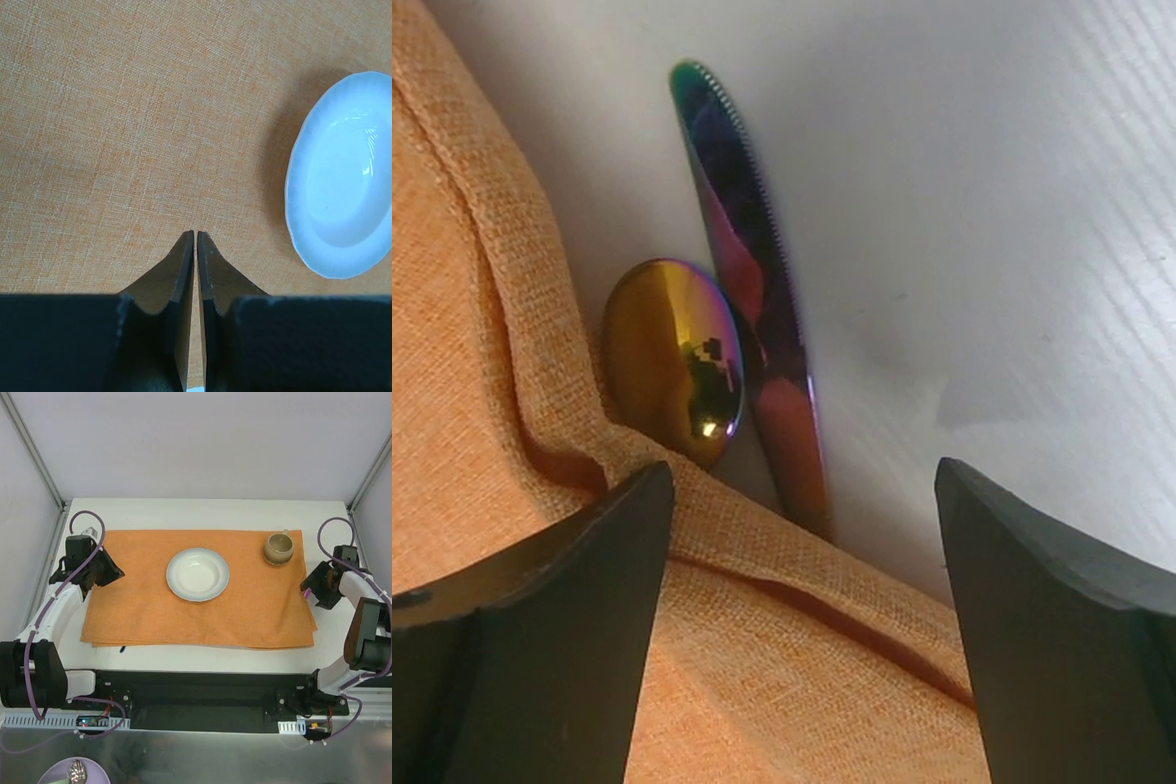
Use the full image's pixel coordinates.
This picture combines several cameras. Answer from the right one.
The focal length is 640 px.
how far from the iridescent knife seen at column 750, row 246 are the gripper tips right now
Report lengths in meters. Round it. About 0.06 meters from the iridescent knife seen at column 750, row 246.
